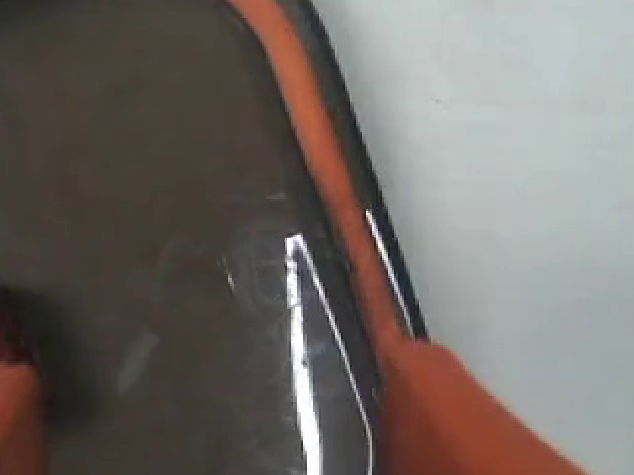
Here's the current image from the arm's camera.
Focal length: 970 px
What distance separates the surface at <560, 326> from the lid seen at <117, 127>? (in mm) Roughly 99 mm.
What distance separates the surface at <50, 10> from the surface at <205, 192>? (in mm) Roughly 43 mm.
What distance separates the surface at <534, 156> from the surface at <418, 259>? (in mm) Roughly 30 mm.
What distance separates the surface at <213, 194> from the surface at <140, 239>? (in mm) Roughly 16 mm.
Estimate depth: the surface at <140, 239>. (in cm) Roughly 17.9 cm.
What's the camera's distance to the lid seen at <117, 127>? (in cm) Roughly 17.2 cm.
